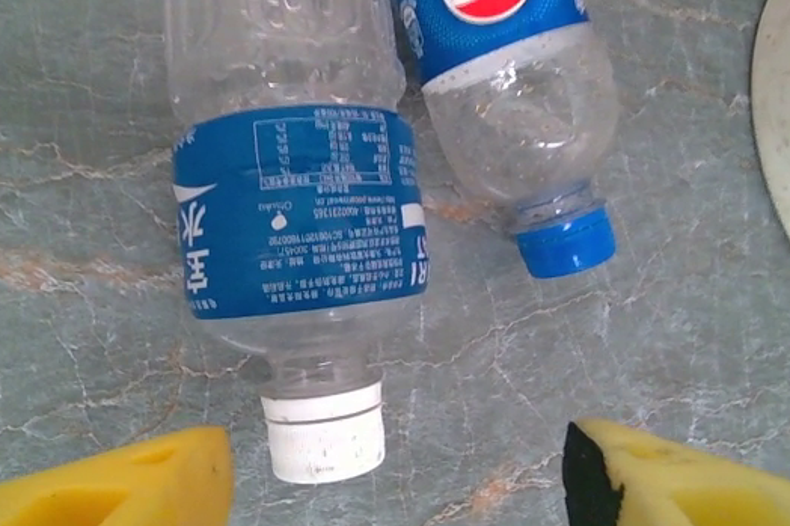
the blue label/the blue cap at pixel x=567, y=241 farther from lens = The blue cap
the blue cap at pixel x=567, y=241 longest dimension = 3 centimeters
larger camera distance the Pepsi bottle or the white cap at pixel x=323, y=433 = The Pepsi bottle
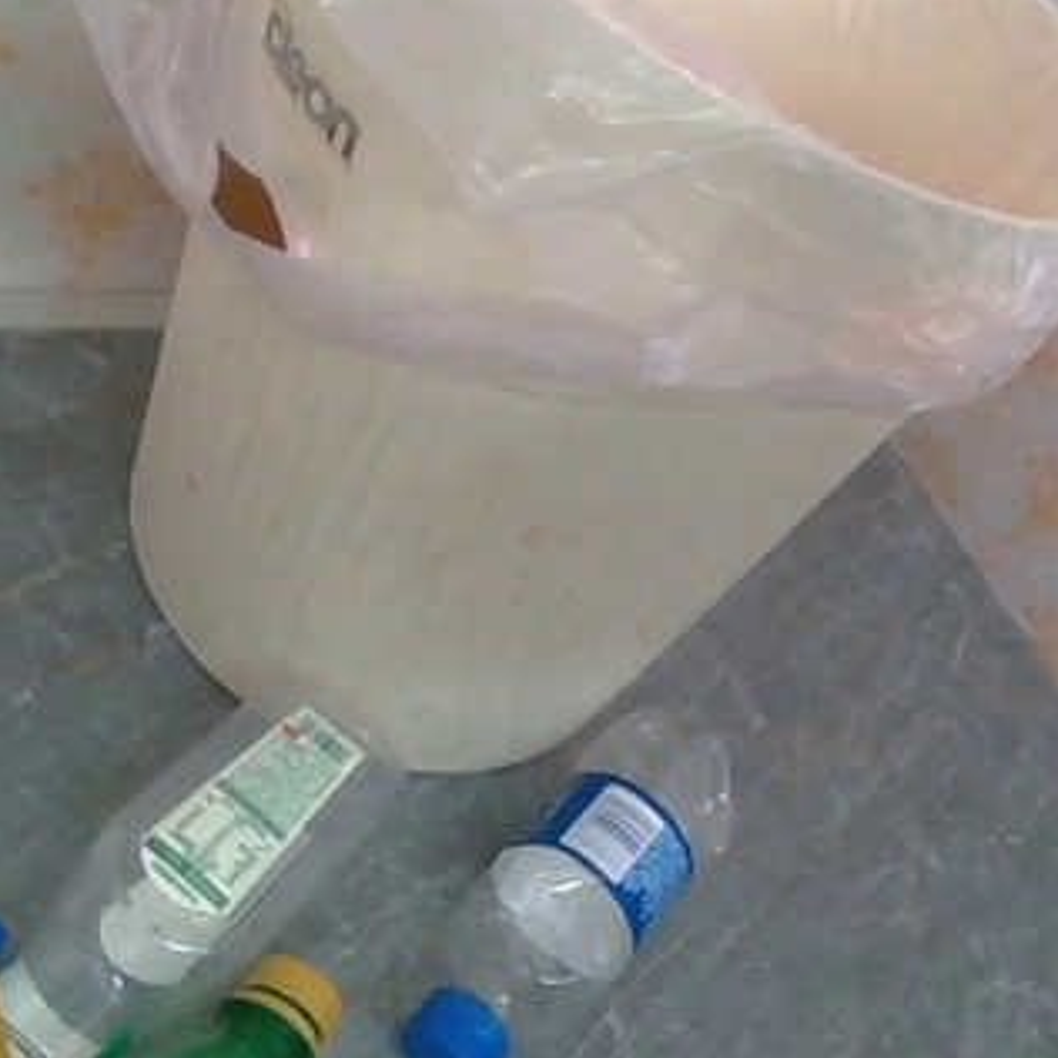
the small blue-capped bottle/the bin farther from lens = The small blue-capped bottle
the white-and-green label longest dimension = 7 centimeters
